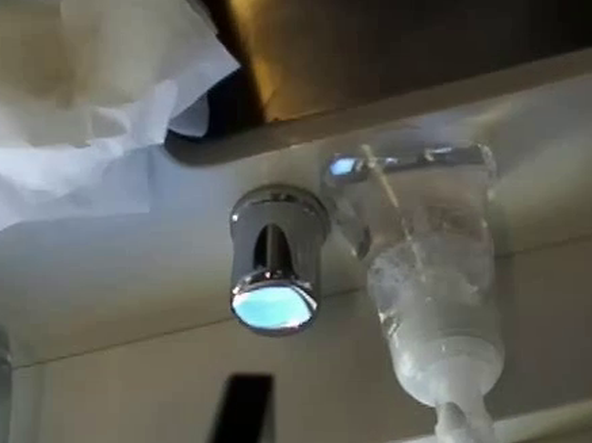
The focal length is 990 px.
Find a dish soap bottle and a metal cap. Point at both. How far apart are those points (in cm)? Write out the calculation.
Dish soap bottle: pixel (403, 184), depth ≈ 43.7 cm
Metal cap: pixel (275, 214), depth ≈ 46.2 cm
Offset across the image ≈ 5.9 cm
Depth offset = 46.2 − 43.7 = 2.5 cm
Total distance = √(offset across the image² + depth offset²) = √(5.9² + 2.5²) = 6.4 cm
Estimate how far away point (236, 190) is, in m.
0.468
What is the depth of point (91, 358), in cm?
52.7
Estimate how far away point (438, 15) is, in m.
0.529
